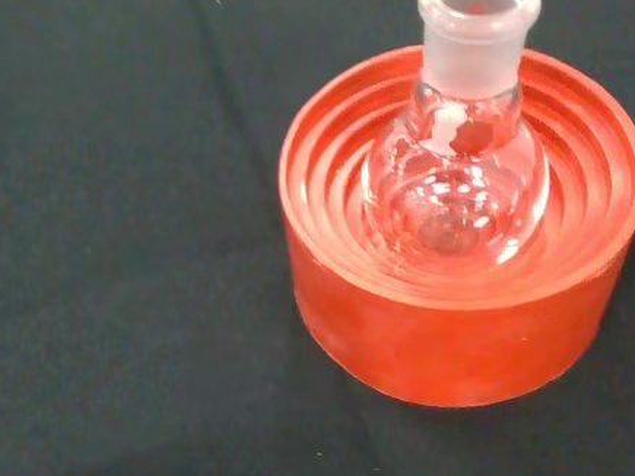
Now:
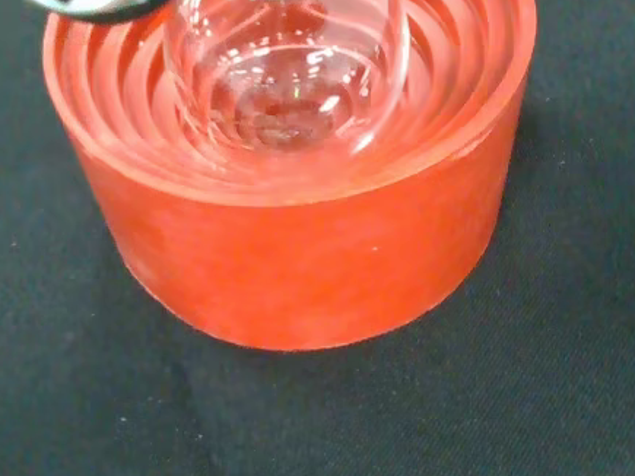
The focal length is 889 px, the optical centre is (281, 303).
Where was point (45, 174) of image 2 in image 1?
[243, 258]
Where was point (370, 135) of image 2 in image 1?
[513, 248]
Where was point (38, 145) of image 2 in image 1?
[236, 234]
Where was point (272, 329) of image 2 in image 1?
[433, 391]
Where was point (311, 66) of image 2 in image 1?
[477, 202]
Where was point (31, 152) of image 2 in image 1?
[231, 240]
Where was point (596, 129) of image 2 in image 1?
out of view
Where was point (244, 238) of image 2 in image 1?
[431, 328]
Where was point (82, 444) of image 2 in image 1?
[289, 471]
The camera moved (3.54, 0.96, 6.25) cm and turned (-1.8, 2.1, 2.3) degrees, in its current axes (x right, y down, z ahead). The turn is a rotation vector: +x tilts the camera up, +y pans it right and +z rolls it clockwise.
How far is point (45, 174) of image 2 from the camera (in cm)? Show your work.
Same point in image 1: (243, 258)
Lens distortion: small
With the camera's turn undone = (243, 258) rotated by (1.8, -2.1, -2.3) degrees = (208, 232)
Disparity in x = 208 - 45 = 163 px
Pixels from centre = 208 - 281 = -73 px
Depth = (focal length · move right - pixels from centre · move ahead) / disparity = (889 · 3.54 - (-73) · 6.25) / 163 = (3147.06 - (-456.25)) / 163 = 3603.31 / 163 = 22.1 cm
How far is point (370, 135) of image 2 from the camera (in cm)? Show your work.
Same point in image 1: (513, 248)
Lens distortion: small
With the camera's turn undone = (513, 248) rotated by (1.8, -2.1, -2.3) degrees = (476, 212)
Disparity in x = 476 - 370 = 106 px
Pixels from centre = 476 - 281 = 195 px
Depth = (focal length · move right - pixels from centre · move ahead) / disparity = (889 · 3.54 - 195 · 6.25) / 106 = (3147.06 - 1218.75) / 106 = 1928.31 / 106 = 18.2 cm
